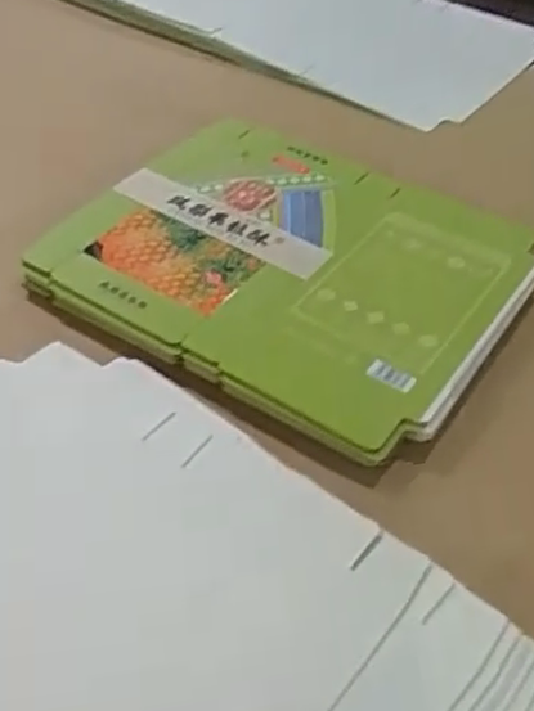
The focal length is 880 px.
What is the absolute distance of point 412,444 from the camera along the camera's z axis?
2.751 ft

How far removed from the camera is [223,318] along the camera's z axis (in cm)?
91.8

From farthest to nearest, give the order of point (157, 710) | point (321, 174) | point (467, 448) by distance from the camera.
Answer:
point (321, 174) > point (467, 448) > point (157, 710)

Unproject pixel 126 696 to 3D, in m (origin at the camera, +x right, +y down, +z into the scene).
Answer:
(-0.099, 0.240, 0.655)

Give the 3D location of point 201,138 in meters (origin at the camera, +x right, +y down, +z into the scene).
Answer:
(-0.091, -0.303, 1.208)

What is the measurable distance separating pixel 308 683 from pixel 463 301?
0.446 m

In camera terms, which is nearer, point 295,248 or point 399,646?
point 399,646

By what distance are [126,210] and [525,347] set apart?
485 mm

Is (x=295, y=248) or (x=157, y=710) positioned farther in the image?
(x=295, y=248)

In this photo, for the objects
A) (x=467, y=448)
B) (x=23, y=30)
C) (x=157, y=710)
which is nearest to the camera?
(x=157, y=710)

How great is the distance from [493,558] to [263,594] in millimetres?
207

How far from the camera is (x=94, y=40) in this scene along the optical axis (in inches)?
60.91

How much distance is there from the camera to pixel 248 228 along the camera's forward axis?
102.7cm

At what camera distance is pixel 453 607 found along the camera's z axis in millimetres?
673

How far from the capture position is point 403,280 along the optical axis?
3.133ft

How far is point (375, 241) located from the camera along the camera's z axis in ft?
3.313

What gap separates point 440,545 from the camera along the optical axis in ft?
2.548

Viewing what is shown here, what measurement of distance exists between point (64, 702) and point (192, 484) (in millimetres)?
202

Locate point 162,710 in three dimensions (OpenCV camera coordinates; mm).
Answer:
(-72, 246, 645)

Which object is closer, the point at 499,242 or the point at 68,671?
the point at 68,671

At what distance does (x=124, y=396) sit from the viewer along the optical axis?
0.862 meters

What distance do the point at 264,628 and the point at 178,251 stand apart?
45.8cm

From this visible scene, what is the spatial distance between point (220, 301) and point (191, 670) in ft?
1.296
